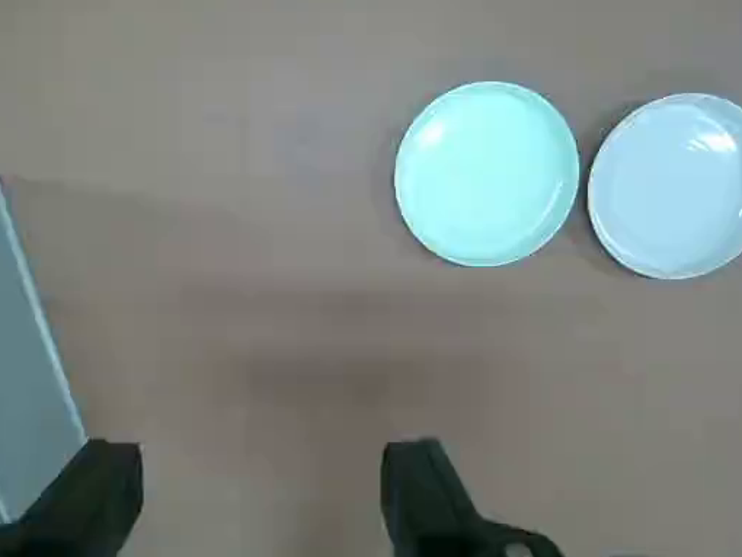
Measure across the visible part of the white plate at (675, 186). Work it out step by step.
Real span ≈ 18.6 cm
Edge pixels: (674, 95), (674, 279)
Span in pixels = 279 - 95 = 184 px
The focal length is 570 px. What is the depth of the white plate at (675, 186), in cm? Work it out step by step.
Distance from the camera = focal length × real span / span in pixels = 570 × 18.6 / 184 = 57.6 cm
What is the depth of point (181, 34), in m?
0.57
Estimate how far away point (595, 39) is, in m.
0.56
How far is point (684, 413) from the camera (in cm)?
61.3
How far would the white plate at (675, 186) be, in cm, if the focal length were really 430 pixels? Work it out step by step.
Distance from the camera = focal length × real span / span in pixels = 430 × 18.6 / 184 = 43.5 cm
